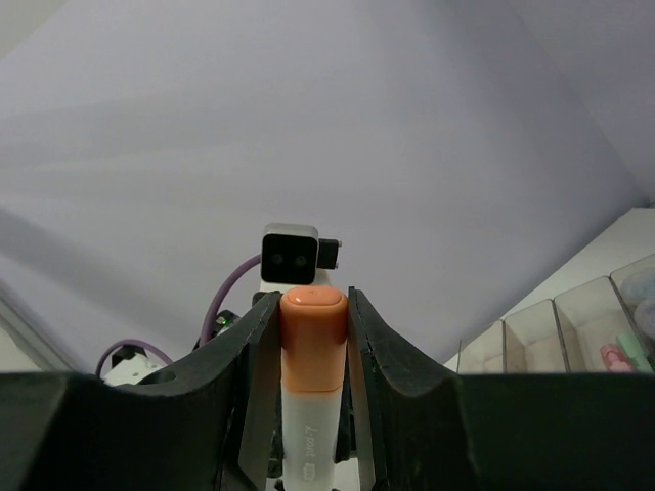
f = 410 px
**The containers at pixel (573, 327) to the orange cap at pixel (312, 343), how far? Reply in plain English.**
Going straight from the containers at pixel (573, 327) to the orange cap at pixel (312, 343) covers 0.577m.

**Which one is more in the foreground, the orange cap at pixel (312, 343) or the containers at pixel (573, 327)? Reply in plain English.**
Comparing the orange cap at pixel (312, 343) and the containers at pixel (573, 327), the smaller distance from the camera belongs to the orange cap.

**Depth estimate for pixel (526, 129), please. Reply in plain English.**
The estimated depth of pixel (526, 129) from the camera is 0.732m.

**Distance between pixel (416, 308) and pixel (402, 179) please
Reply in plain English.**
In the real scene, pixel (416, 308) and pixel (402, 179) are separated by 0.242m, point to point.

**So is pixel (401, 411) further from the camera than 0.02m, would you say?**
Yes.

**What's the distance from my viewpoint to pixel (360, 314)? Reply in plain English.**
In camera coordinates, pixel (360, 314) has a depth of 0.114m.

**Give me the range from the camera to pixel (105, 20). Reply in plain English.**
The scene depth at pixel (105, 20) is 0.659m.

